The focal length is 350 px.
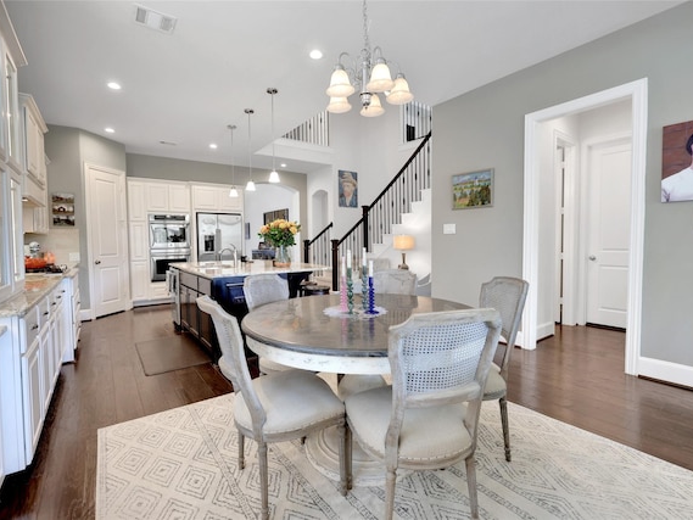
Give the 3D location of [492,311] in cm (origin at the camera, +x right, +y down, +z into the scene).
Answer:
(52, 18, 126)

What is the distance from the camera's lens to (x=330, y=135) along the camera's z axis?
787cm

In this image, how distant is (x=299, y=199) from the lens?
8.36 meters

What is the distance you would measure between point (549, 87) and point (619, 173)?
1.89 meters

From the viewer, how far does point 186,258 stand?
272 inches

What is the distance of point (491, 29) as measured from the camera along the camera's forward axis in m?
2.99

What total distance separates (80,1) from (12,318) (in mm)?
2267

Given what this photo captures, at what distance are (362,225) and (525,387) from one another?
4784 millimetres

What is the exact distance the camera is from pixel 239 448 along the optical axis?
1.81 m

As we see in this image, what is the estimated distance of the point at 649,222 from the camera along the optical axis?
2.95 metres

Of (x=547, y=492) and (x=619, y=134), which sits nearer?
(x=547, y=492)

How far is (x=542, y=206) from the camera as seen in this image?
12.5 feet

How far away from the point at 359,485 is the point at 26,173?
3.69 metres

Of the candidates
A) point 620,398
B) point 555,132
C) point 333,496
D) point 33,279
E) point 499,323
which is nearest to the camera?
point 499,323

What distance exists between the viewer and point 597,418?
2.36 m

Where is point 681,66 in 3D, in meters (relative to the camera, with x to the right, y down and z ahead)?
(2.59, -1.50, 2.75)

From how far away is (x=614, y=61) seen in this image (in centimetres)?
309

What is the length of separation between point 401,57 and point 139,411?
376cm

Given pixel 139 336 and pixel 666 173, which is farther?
pixel 139 336

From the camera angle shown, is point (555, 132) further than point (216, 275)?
Yes

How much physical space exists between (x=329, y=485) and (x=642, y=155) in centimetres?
347

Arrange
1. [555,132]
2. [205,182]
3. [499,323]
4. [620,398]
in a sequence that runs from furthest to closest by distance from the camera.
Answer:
1. [205,182]
2. [555,132]
3. [620,398]
4. [499,323]

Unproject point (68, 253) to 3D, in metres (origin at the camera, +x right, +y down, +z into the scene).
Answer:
(-4.09, -0.09, 5.05)
